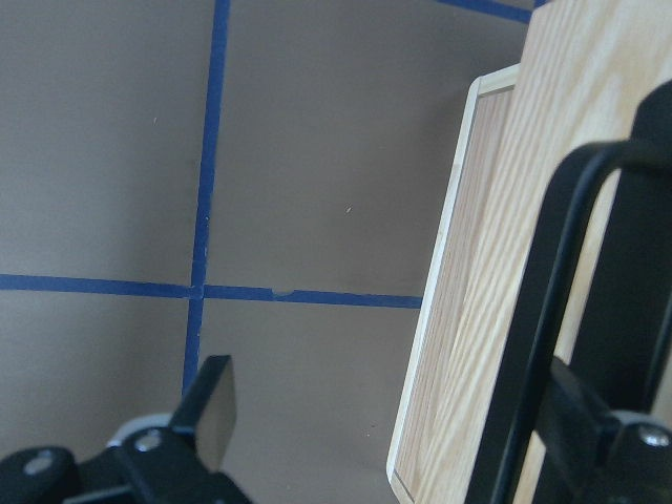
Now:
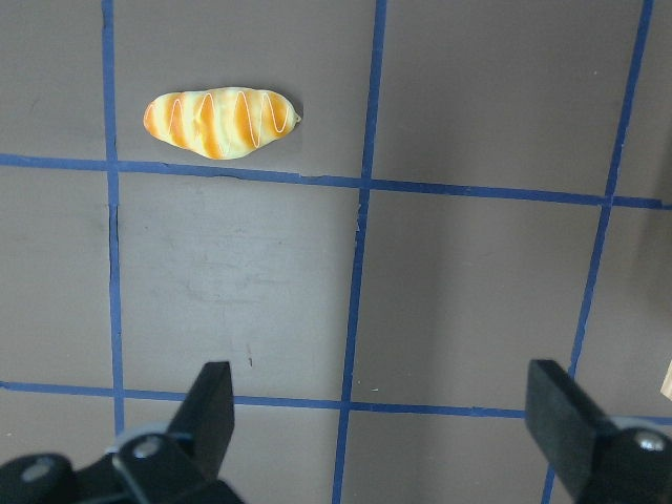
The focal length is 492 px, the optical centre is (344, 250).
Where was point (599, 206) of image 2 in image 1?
[184, 299]
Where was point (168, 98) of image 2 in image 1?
out of view
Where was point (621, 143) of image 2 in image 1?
[205, 215]
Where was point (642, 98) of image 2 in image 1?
[227, 156]
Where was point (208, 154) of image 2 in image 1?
out of view
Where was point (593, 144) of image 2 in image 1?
[165, 215]
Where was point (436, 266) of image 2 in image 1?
out of view
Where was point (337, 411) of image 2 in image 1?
out of view
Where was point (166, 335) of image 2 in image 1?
out of view
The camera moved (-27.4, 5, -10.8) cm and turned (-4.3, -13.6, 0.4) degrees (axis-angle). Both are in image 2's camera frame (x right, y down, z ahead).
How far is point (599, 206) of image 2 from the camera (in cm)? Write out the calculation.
In image 1: (184, 299)
Lens distortion: small
Corrected for the turn = (184, 299) rotated by (4.3, 13.6, -0.4) degrees = (307, 261)
Disparity in x = 307 - 599 = -292 px
Pixels from centre = 307 - 344 = -37 px
Depth = (focal length * move right - pixels from centre * move ahead) / disparity = (492 * (-27.4) - (-37) * (-10.8)) / (-292) = (-13480.8 - 399.6) / (-292) = -13880.4 / (-292) = 47.5 cm
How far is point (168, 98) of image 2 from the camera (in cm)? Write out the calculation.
In image 1: out of view, so can't triangulate
Depth by eye ≈ 42.1 cm
